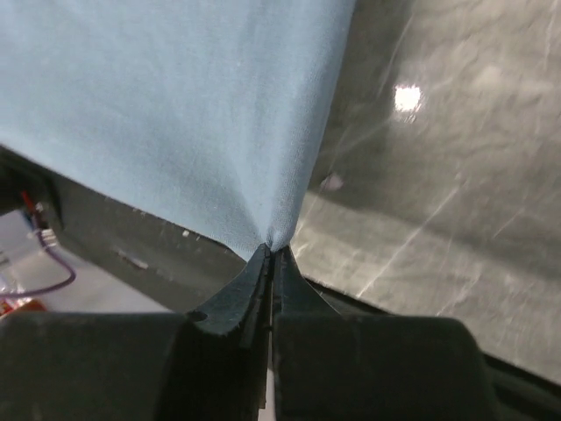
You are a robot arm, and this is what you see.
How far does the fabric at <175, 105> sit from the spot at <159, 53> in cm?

2.7

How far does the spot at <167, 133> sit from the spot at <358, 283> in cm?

14.2

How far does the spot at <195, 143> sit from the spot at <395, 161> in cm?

10.9

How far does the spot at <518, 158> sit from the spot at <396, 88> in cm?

5.2

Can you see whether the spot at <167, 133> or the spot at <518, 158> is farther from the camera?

spot at <167, 133>

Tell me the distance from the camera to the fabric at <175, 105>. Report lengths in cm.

19.4

